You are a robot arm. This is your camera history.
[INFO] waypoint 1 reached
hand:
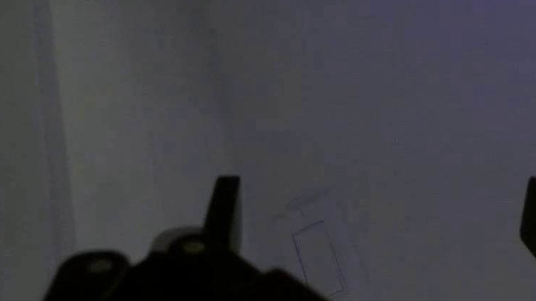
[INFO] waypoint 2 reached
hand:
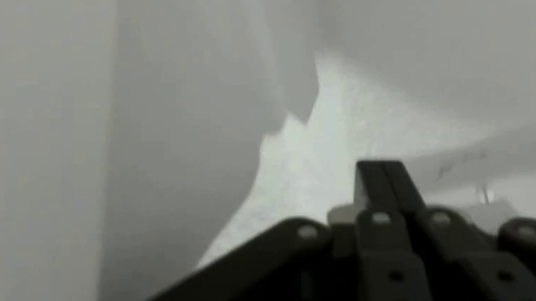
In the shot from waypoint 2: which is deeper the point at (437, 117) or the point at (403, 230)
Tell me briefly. The point at (437, 117) is further.
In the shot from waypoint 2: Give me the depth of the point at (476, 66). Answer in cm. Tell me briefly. 21.2 cm.
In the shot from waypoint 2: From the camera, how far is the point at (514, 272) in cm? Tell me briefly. It's about 9.8 cm away.
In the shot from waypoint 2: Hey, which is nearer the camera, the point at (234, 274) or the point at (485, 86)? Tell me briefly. The nearer one is the point at (234, 274).
